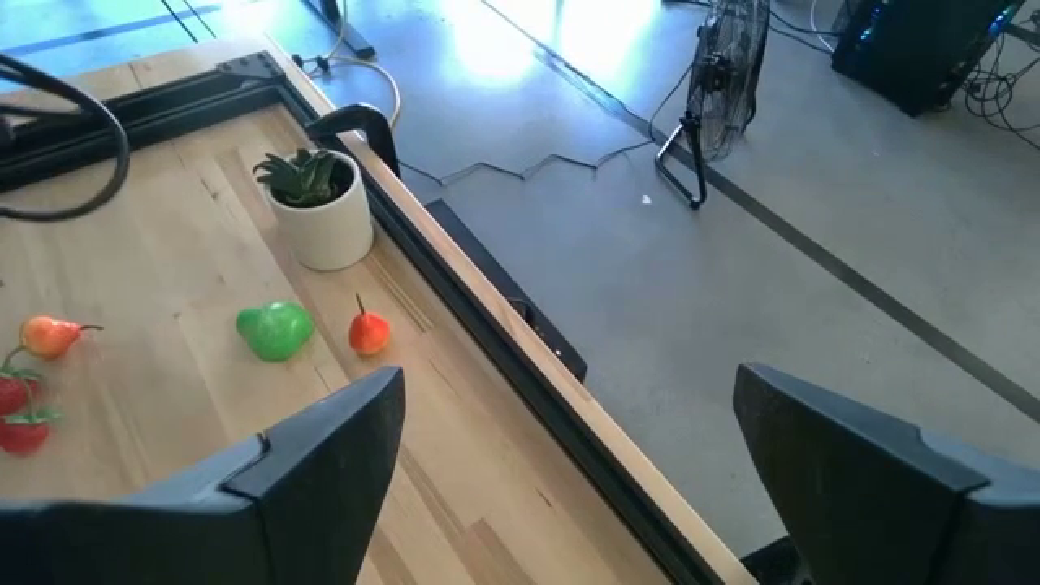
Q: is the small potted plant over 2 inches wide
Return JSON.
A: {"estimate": true}
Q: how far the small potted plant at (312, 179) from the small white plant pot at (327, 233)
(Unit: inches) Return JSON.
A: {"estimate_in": 1.7}
